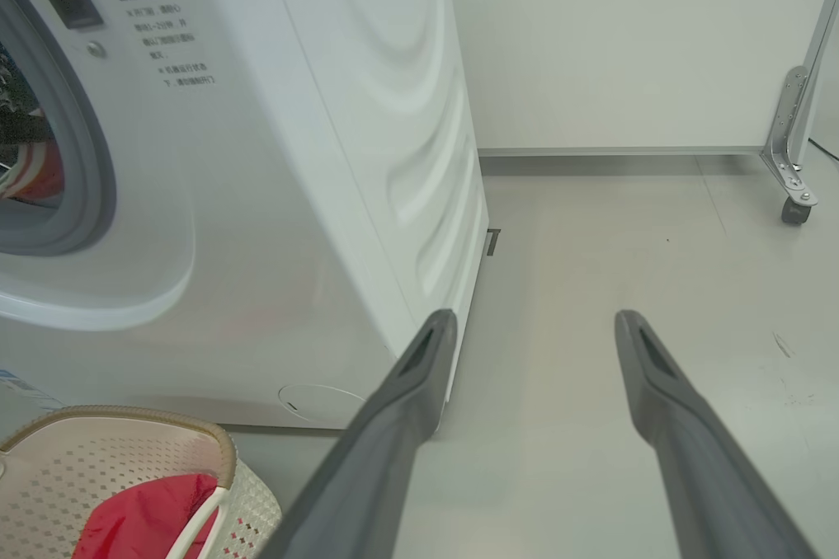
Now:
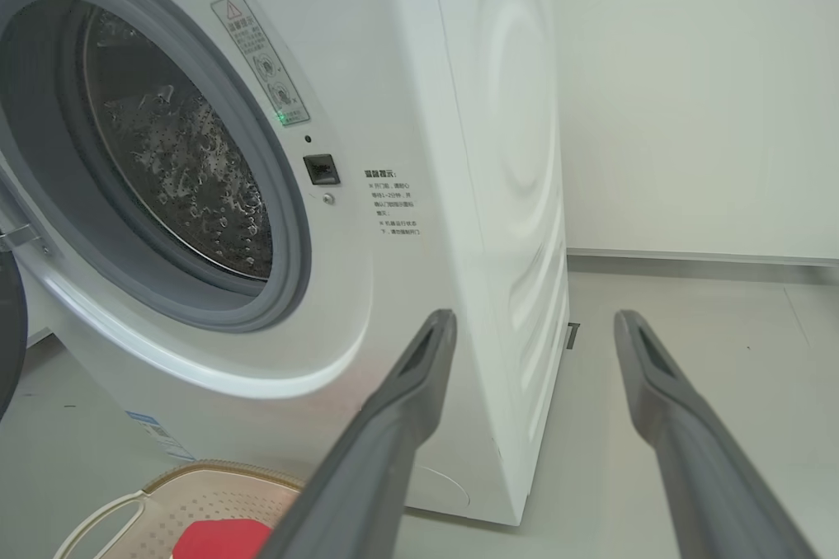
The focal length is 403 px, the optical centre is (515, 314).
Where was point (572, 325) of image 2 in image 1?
[492, 231]
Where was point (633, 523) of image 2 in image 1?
[553, 418]
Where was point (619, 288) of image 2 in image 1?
[540, 189]
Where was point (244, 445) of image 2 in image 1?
[117, 388]
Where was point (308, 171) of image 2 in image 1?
[56, 8]
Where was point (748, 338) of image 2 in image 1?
[668, 231]
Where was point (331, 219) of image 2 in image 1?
[109, 82]
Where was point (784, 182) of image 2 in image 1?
[705, 60]
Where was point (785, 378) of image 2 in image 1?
[701, 268]
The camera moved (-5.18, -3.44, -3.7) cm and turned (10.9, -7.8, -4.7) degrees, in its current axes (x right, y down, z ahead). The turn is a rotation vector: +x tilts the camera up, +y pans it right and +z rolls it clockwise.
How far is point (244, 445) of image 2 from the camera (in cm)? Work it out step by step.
In image 1: (117, 388)
Lens distortion: too large to triangulate
Depth by eye ≈ 55.4 cm
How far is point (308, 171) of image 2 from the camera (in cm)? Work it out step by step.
In image 1: (56, 8)
Lens distortion: too large to triangulate
Depth by eye ≈ 29.9 cm
